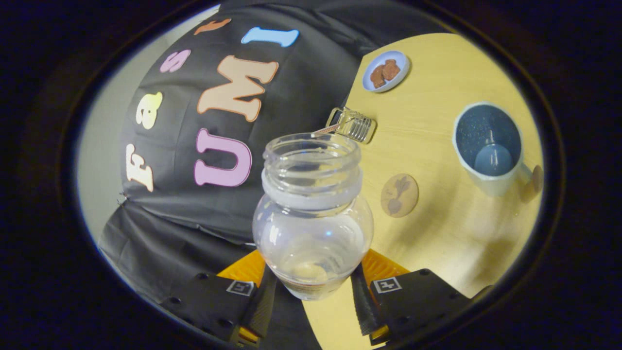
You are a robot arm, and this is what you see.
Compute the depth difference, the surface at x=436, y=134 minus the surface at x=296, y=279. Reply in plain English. The surface at x=436, y=134 sits deeper in the scene than the surface at x=296, y=279, by 132 mm.
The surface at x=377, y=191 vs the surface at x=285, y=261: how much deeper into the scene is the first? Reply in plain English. Along the optical axis, the surface at x=377, y=191 is offset behind the surface at x=285, y=261 by 246 mm.
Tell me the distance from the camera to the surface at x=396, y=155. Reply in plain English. The surface at x=396, y=155 lies at roughly 292 mm from the camera.
